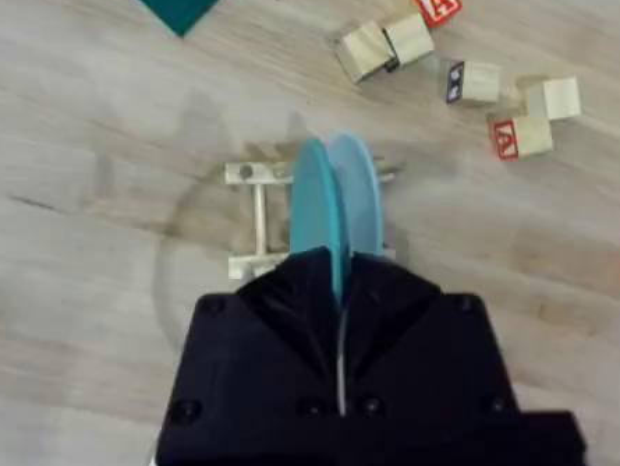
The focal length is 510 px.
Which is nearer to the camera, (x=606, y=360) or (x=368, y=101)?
(x=368, y=101)

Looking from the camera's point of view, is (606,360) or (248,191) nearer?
(248,191)

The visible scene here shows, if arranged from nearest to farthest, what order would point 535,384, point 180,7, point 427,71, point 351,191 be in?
point 351,191
point 180,7
point 427,71
point 535,384

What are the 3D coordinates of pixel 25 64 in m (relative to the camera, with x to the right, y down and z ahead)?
(-0.196, -0.116, 0.360)

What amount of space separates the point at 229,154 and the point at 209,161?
15 millimetres

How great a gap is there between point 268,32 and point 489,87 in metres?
0.172

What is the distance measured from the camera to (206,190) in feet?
1.250

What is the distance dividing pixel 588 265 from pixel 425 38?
24.1cm

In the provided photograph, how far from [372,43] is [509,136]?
0.426 feet

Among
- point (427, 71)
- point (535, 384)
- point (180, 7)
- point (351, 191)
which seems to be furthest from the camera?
point (535, 384)

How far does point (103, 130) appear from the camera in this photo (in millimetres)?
369

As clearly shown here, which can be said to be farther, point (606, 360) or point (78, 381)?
point (606, 360)

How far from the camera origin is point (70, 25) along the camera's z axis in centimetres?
36.2

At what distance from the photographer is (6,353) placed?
14.42 inches

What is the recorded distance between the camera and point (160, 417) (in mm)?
385

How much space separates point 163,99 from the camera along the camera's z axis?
374 millimetres

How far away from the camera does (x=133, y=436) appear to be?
382 mm

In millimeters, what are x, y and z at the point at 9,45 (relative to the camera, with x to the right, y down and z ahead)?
(-206, -129, 357)

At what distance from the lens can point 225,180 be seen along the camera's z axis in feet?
1.255

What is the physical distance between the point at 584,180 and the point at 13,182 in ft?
1.461

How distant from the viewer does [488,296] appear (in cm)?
41.9

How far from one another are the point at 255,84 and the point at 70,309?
0.689 feet

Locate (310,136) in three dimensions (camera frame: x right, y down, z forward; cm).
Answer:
(0.0, -7.4, 39.0)
